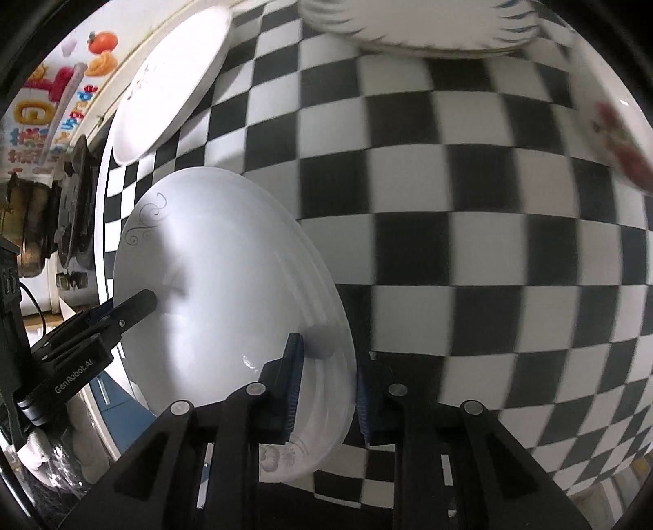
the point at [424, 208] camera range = 130 millimeters
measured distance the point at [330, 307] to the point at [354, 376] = 31 millimeters
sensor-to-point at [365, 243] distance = 144 millimeters
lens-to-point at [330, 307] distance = 102 millimeters
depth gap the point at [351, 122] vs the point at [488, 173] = 25 millimeters
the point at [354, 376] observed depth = 97 millimeters
